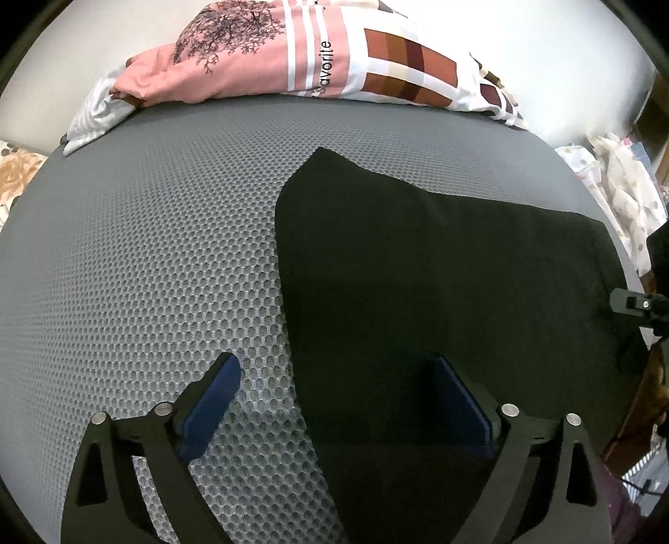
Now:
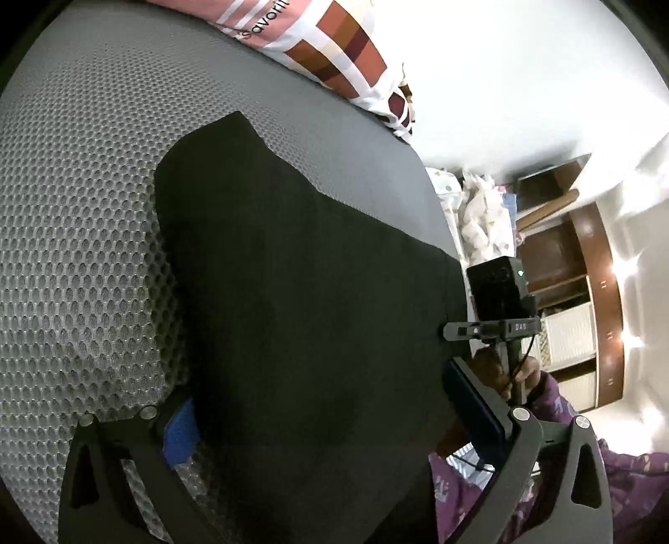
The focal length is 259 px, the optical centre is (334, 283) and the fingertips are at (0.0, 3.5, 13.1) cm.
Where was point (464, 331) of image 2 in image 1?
[632, 302]
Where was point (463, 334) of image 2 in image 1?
[632, 306]
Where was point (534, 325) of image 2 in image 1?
out of view
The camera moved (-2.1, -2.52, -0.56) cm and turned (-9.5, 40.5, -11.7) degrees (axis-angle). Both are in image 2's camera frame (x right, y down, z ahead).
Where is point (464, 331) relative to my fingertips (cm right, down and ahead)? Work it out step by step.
Same point in image 1: (632, 302)
Lens distortion: too large to triangulate
Depth ≈ 22.9 cm
Right of the camera ≈ 12.7 cm
Down from the camera ≈ 4.7 cm
Offset = (right, down, depth) − fingertips = (12.7, 4.7, 22.9) − (0.0, 3.5, 13.1) = (12.7, 1.2, 9.8) cm
Between the fingers? no
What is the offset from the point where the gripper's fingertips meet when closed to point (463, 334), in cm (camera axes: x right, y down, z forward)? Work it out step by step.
Same point in image 1: (632, 306)
Lens distortion: too large to triangulate
Depth ≈ 22.8 cm
Right of the camera ≈ 12.6 cm
Down from the camera ≈ 5.0 cm
Offset = (right, down, depth) − fingertips = (12.6, 5.0, 22.8) − (0.0, 3.5, 13.1) = (12.6, 1.5, 9.7) cm
Between the fingers? no
